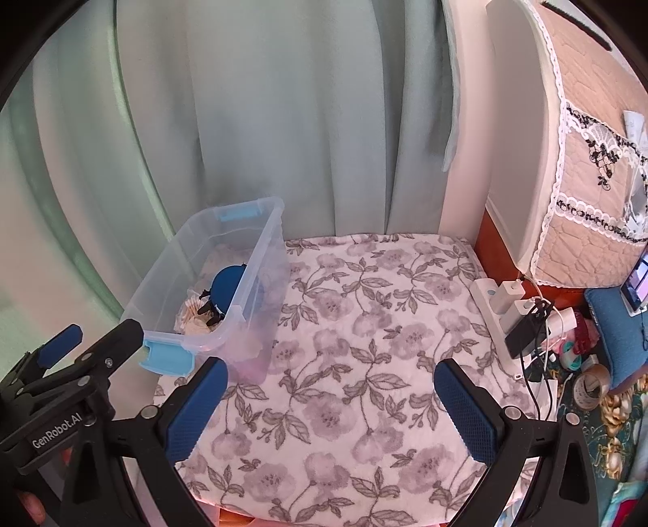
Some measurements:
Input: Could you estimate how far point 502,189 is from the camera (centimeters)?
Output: I'd say 34.2cm.
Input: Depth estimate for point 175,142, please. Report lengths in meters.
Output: Point 175,142 sits about 0.352m away.
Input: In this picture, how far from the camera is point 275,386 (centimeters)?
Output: It's roughly 34.9cm from the lens.
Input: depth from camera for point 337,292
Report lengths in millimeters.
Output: Maybe 460mm.
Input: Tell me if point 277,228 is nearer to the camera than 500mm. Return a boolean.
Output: true
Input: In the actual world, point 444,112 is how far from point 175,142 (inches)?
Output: It's about 19.3in.
